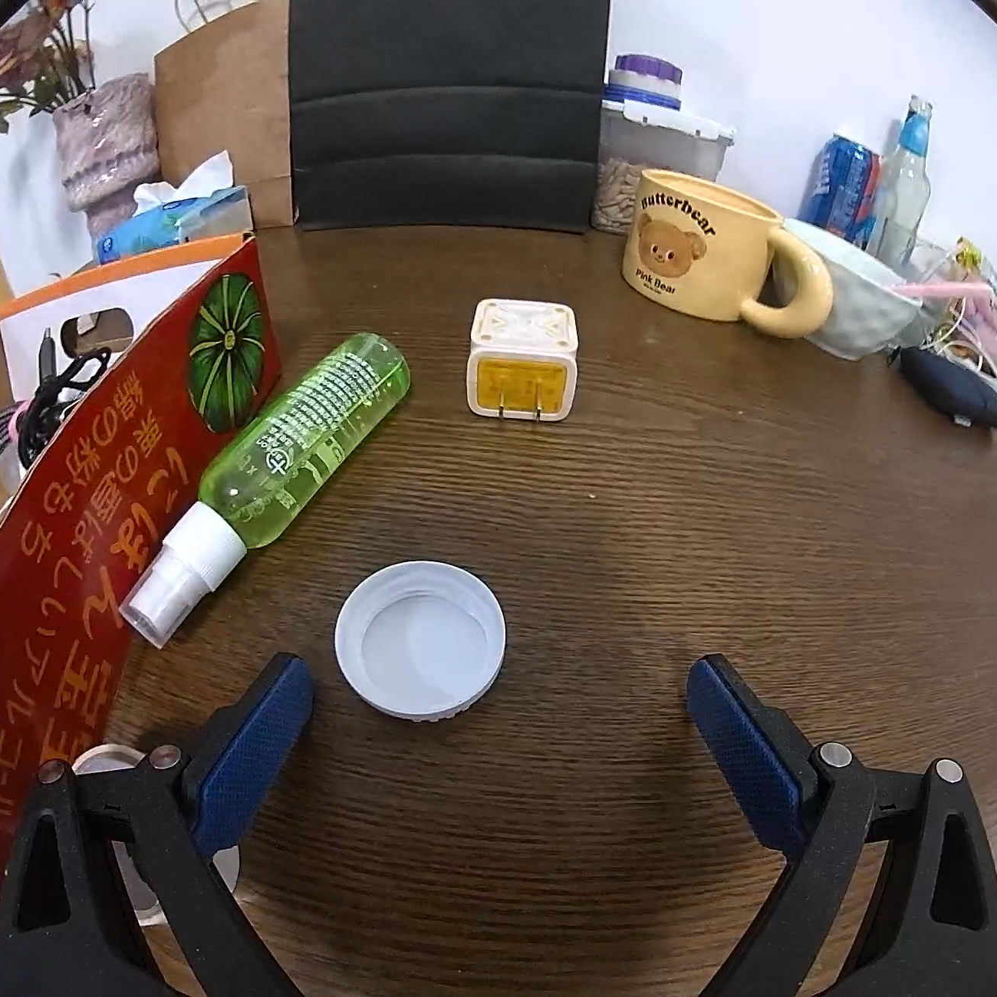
Please work out how wide the white lid @ [420, 638] is.
0.043 meters
Which has the lower depth value, the green spray bottle @ [300, 445] or the bear mug @ [706, 256]?
The green spray bottle
which is deeper the white lid @ [420, 638] or the pale bowl @ [860, 306]
The pale bowl
